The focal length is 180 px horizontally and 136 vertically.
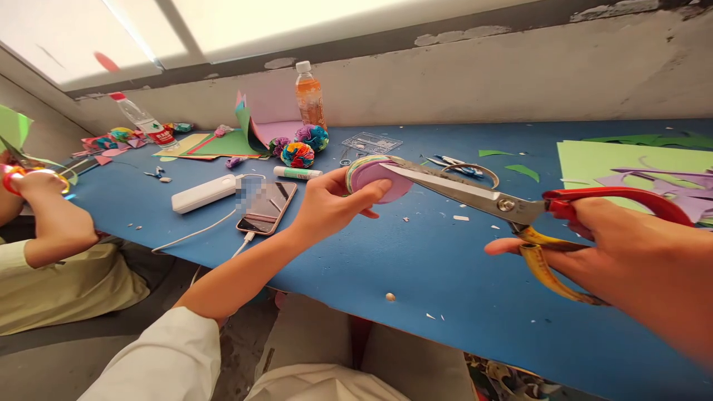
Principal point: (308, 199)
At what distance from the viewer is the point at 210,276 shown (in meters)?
0.214

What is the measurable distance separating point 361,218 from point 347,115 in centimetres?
45.9

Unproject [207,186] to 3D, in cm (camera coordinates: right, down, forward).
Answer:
(-22.8, -3.9, 39.9)

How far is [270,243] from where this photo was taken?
189 millimetres

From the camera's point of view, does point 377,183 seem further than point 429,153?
No

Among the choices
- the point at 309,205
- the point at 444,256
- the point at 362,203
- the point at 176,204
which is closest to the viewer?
the point at 362,203

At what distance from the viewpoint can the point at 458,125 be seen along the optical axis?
0.473 metres

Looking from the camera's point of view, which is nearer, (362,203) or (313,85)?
(362,203)

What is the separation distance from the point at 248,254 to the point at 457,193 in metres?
0.213

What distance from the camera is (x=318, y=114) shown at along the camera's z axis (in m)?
0.455

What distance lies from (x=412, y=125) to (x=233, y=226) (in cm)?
58.3

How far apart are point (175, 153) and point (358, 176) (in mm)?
734

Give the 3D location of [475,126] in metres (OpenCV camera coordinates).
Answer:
(0.438, -0.252, 0.462)

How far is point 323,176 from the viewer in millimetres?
175

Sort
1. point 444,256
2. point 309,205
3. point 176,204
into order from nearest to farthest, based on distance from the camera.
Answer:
point 309,205
point 444,256
point 176,204

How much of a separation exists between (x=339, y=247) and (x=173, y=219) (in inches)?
14.22

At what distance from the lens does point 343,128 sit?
0.563 m

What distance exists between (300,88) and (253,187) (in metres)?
0.319

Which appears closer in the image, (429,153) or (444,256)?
(444,256)

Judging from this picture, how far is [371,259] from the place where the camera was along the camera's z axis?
254 millimetres

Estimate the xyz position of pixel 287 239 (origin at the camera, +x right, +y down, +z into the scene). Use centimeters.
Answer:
(-2.1, 5.4, 18.0)

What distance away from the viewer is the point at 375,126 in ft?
1.758

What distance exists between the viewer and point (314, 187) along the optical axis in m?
0.172
